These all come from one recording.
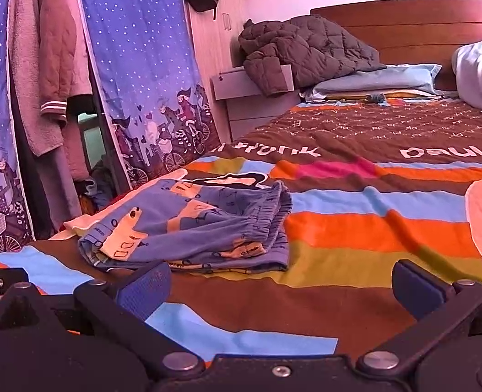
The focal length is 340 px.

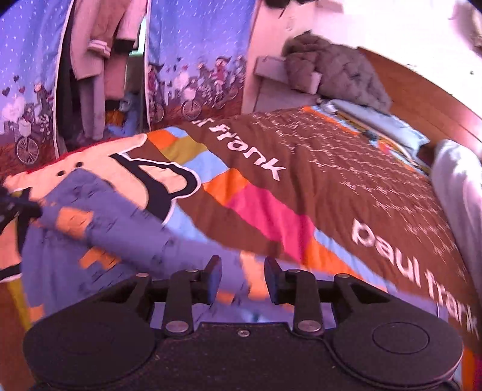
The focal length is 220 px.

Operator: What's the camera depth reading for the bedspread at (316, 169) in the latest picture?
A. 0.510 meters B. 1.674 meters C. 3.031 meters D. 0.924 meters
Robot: A. 0.510 meters
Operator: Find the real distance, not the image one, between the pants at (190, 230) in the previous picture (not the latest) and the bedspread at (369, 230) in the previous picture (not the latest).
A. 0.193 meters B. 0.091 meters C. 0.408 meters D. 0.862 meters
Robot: A. 0.193 meters
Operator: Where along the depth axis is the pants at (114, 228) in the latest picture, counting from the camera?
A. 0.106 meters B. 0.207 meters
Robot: B. 0.207 meters
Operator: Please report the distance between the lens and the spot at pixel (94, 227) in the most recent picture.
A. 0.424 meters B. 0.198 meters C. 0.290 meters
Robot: B. 0.198 meters
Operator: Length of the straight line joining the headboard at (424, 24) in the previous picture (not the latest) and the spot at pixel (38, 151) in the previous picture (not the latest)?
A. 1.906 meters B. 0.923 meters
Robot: A. 1.906 meters
